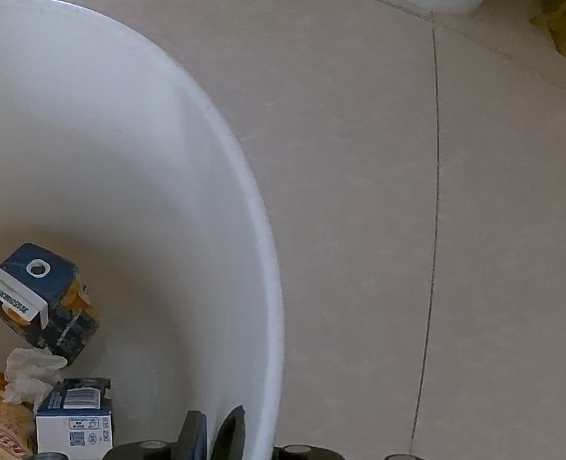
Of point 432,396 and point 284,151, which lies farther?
point 284,151

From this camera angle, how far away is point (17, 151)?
206mm

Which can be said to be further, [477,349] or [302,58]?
[302,58]

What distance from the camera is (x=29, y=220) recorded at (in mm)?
244

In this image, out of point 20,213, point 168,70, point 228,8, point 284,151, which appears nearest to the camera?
point 168,70

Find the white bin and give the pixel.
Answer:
(260, 272)

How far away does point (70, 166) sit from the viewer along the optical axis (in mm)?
211

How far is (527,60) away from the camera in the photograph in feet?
2.094

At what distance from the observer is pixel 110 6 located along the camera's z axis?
51.7 centimetres

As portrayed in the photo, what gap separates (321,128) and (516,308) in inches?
10.53

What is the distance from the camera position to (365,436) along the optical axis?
374mm

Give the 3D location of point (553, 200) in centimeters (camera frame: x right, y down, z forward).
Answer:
(33.1, -5.1, 53.0)

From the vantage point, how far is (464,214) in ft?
1.596

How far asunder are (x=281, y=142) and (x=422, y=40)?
0.279m

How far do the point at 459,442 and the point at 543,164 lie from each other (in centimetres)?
36.2

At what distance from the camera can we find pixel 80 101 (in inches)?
7.10

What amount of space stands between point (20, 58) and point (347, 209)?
0.335 metres

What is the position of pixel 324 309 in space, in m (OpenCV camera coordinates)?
(0.035, 0.067, 0.410)
